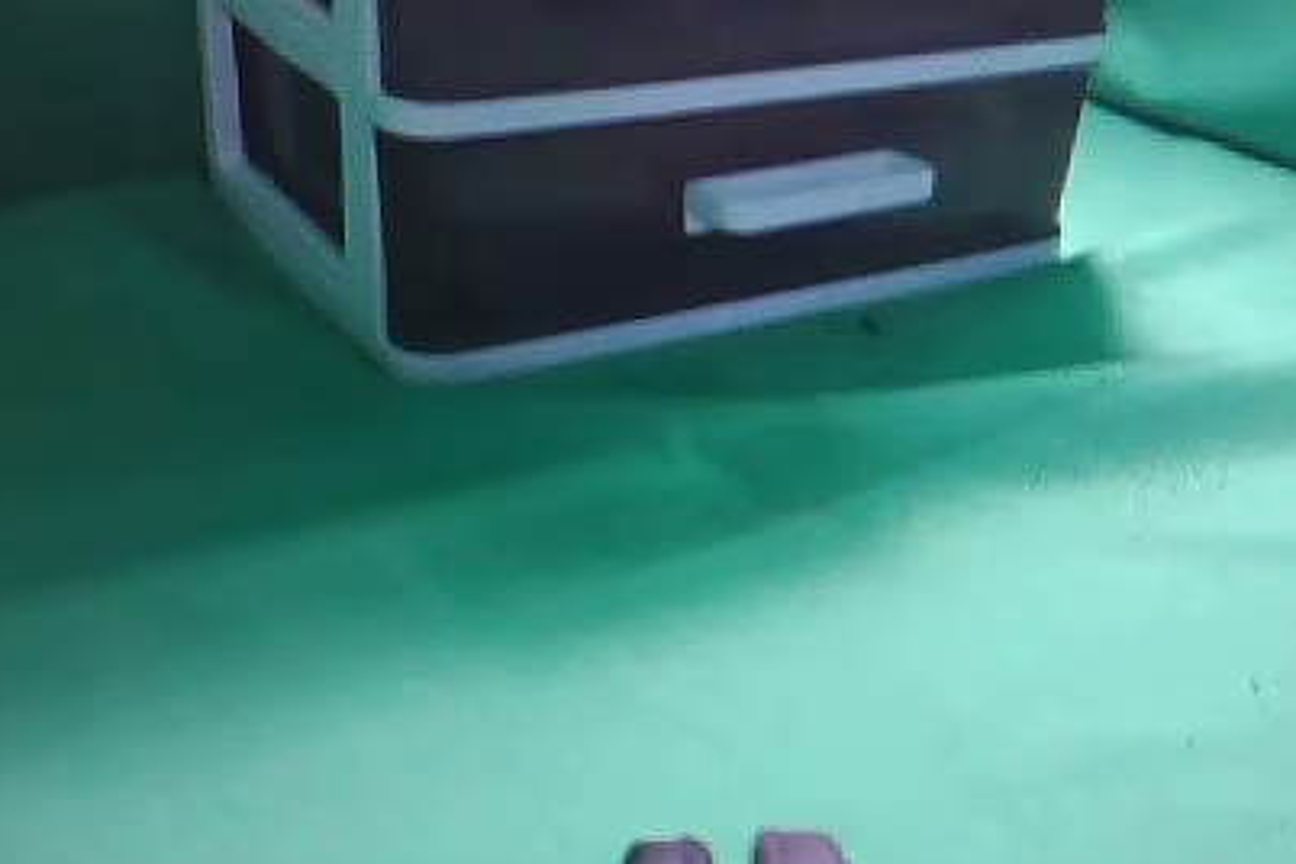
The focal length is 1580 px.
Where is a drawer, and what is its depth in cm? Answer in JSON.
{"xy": [530, 236], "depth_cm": 57.3}
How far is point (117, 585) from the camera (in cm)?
45.6
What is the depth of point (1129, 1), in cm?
93.6
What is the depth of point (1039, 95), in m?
0.673
